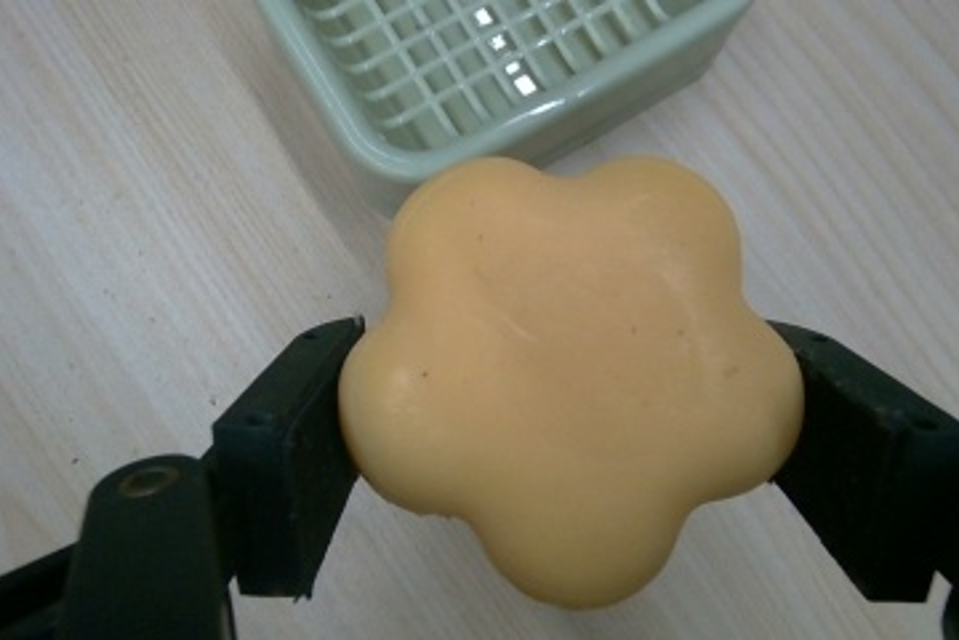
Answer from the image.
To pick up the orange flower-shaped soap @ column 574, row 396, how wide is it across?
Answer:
about 0.057 m
